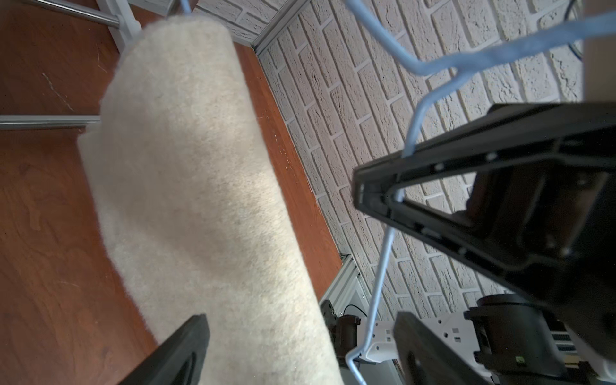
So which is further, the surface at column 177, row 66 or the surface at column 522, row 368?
The surface at column 522, row 368 is deeper.
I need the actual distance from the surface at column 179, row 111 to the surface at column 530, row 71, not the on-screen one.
It's about 62.8 cm.
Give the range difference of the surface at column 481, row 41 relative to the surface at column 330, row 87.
Looks like -19.0 cm.
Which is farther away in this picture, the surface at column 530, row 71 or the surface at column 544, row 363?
Looks like the surface at column 530, row 71.
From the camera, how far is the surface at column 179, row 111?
That's 12.0 cm.
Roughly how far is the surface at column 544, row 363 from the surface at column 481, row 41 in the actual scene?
Close to 53.1 cm.
